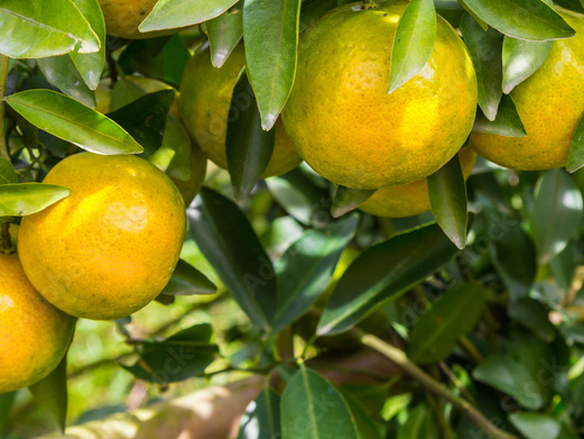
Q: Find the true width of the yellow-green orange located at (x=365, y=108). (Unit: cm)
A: 6.9 centimetres.
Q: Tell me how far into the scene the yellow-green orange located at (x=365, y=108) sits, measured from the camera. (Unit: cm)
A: 41.1 centimetres.
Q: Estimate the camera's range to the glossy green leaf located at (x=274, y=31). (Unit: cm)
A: 40.0 centimetres.
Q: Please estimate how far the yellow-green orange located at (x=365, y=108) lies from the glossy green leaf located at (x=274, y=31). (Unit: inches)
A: 1.8 inches.
